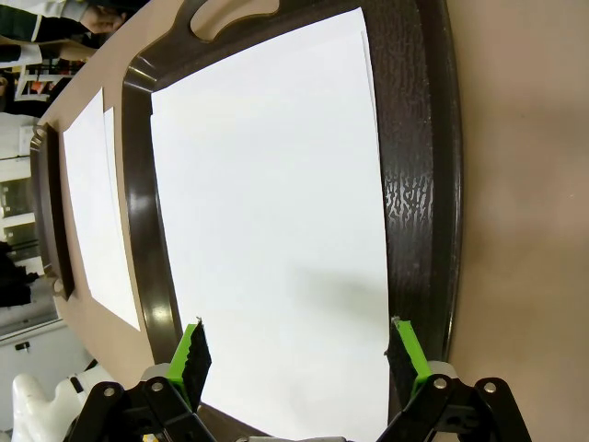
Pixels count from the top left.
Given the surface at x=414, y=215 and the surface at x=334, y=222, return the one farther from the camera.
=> The surface at x=334, y=222
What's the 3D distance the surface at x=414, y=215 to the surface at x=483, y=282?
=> 48 mm
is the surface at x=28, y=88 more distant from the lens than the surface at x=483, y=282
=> Yep
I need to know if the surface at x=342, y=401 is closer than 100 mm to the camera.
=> Nope
